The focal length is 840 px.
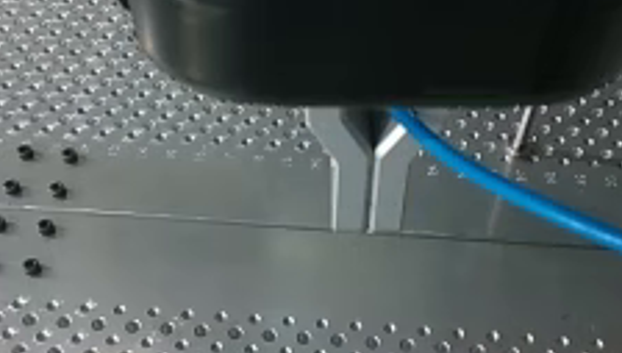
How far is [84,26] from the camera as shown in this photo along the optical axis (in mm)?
661

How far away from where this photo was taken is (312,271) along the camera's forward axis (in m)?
0.520

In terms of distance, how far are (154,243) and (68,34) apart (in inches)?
8.52

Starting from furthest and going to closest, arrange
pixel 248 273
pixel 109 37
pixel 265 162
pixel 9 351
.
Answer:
pixel 109 37, pixel 265 162, pixel 248 273, pixel 9 351

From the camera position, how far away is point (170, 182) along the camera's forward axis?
56.3cm

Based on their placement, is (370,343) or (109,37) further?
(109,37)

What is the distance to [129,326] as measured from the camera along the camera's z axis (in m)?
0.494

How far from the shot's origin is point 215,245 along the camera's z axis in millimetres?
530

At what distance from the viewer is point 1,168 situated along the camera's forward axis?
0.565 meters

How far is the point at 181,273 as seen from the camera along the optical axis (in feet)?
1.694

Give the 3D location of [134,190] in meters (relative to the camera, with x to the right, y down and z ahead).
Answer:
(-0.117, 0.009, 0.557)

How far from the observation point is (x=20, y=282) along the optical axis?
50.9 centimetres

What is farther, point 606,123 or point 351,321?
point 606,123

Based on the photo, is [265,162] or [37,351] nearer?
[37,351]

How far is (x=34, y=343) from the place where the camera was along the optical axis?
483 millimetres

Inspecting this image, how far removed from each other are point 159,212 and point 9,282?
0.099m

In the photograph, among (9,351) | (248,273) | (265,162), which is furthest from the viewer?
(265,162)

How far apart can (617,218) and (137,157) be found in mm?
322

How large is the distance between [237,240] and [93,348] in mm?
109

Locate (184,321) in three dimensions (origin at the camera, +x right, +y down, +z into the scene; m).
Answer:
(-0.074, 0.084, 0.494)

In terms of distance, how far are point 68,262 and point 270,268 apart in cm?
12.5

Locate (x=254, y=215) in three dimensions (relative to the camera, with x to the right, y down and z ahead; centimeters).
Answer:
(-3.7, 2.5, 54.6)

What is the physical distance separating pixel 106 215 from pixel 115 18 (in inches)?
7.81
